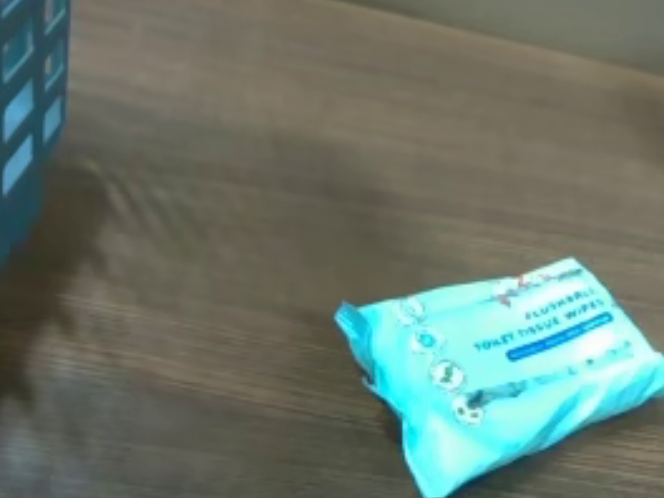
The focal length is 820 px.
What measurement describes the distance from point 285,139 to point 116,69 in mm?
105

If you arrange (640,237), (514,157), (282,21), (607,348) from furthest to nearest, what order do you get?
(282,21), (514,157), (640,237), (607,348)

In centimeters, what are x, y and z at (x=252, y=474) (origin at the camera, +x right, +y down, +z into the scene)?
(-2.6, 7.6, 27.8)

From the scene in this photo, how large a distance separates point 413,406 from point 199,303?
0.348ft

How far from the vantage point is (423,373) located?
0.285m

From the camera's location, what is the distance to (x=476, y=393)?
0.282m

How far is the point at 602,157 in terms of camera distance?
47.8 centimetres

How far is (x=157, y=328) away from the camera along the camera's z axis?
32.5 centimetres

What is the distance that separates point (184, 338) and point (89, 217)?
0.083 metres

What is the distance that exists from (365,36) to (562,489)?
0.359 metres

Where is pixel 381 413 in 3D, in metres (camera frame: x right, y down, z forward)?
(0.019, 0.062, 0.305)

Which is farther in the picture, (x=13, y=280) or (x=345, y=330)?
(x=13, y=280)

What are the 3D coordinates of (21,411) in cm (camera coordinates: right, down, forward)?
(-10.2, 5.5, 28.8)

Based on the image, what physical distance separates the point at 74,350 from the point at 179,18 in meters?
0.288

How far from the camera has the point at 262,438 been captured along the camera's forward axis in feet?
0.950

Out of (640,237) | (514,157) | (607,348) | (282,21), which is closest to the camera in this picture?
(607,348)

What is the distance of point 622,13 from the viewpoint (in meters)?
0.567

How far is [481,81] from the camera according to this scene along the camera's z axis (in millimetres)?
531

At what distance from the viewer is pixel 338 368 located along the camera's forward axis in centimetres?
32.0

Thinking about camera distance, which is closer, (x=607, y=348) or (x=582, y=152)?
(x=607, y=348)

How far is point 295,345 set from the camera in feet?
1.072

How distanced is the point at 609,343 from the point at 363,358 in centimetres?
9.6

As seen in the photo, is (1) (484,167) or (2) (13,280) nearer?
(2) (13,280)
